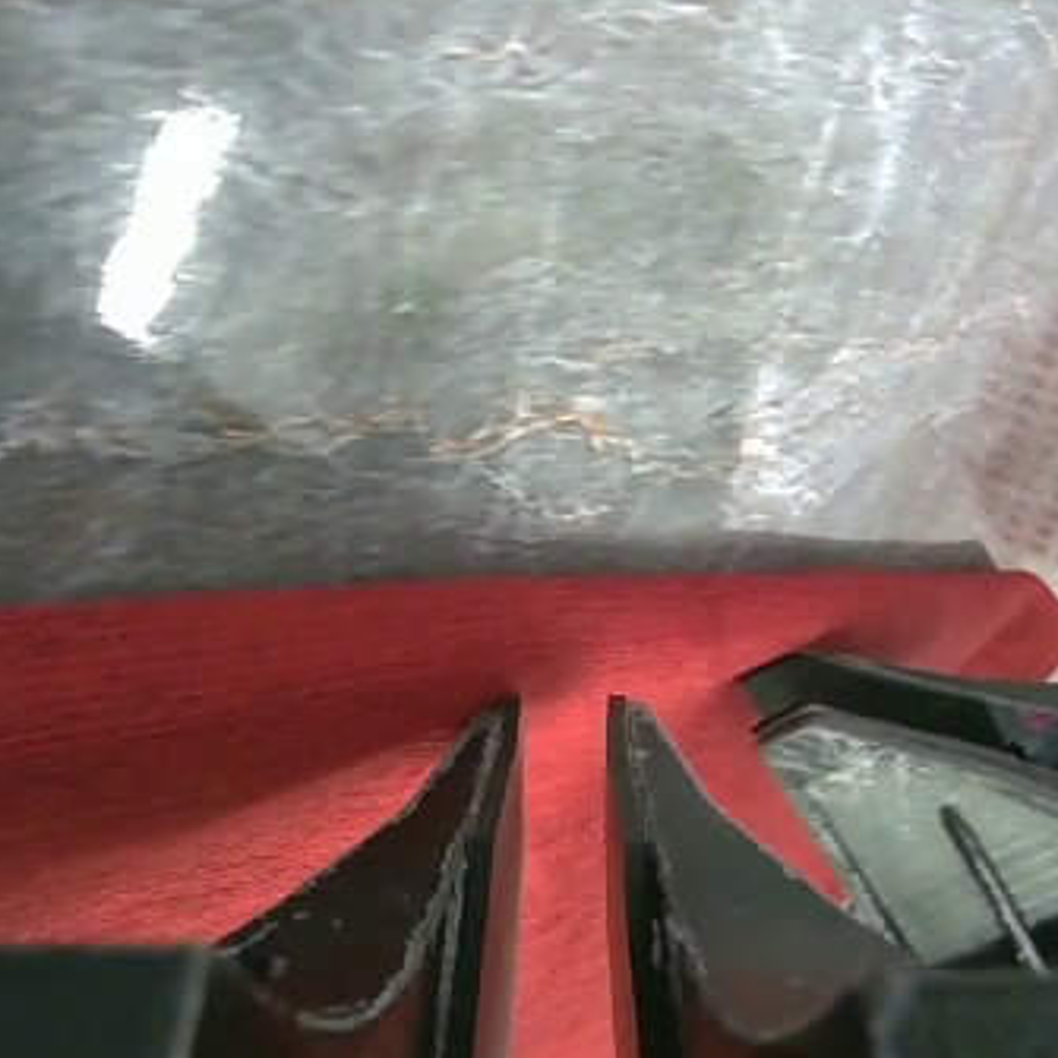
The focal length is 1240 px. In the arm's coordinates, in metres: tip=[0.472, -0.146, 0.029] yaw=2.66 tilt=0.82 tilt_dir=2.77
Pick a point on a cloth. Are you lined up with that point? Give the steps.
Cloth: at (96, 772)
Where the gripper would land if lowered straight down: (480, 665)
Offset right in the image ~ -0.047 m
Offset up in the image ~ 0.026 m, ignoring height (the point only appears below the landing spot because of the viewpoint)
Image right, in the arm's axes = (cos(yaw), sin(yaw)) = (cos(2.66), sin(2.66)) = (-0.886, 0.463)
Image up, in the arm's axes = (-sin(yaw), cos(yaw)) = (-0.463, -0.886)
Move = offset right * image right + offset up * image up = -0.047 * (-0.886, 0.463) + 0.026 * (-0.463, -0.886) = (0.030, -0.045) m
Target = tip + move = (0.472, -0.146) + (0.030, -0.045) = (0.502, -0.191) m
Distance to move = sqrt(0.030**2 + (-0.045)**2) = 0.054 m
Lined up (within 0.02 m)? 0.054 >= 0.02, so no
